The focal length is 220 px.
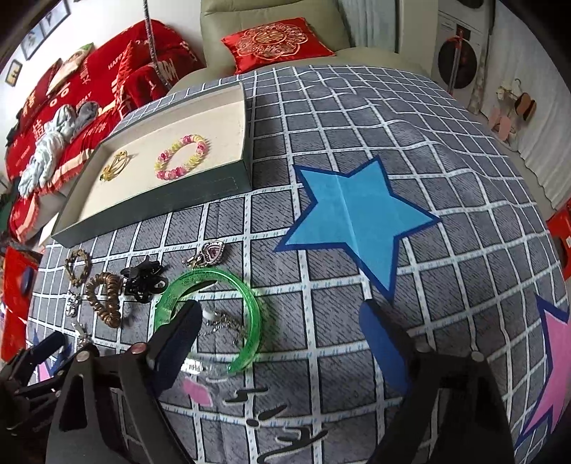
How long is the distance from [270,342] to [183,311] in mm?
60

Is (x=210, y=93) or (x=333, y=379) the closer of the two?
(x=333, y=379)

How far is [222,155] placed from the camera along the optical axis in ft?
0.703

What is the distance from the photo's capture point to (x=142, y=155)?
0.832 ft

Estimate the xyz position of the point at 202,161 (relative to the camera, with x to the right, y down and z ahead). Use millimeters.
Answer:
(-82, -88, 214)

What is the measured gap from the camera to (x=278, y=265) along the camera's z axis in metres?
0.150

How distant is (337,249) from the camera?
0.149 metres

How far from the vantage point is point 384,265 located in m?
0.138

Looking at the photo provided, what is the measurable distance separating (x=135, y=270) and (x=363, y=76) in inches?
17.86

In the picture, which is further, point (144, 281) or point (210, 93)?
point (210, 93)

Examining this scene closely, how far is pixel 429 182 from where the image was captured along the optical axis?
0.165m

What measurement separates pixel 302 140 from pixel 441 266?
17.8cm

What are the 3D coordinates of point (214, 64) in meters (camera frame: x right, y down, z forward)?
(-0.333, -0.918, 0.811)

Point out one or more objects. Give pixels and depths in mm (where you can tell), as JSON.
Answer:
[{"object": "tray", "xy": [157, 200], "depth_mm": 171}, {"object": "blue star", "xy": [353, 218], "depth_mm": 159}, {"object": "green bangle", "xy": [214, 307]}]

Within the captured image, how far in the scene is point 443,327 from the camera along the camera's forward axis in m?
0.109

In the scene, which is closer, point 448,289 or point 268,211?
point 448,289

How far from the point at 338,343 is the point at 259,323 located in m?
0.049

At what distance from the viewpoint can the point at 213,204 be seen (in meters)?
0.185
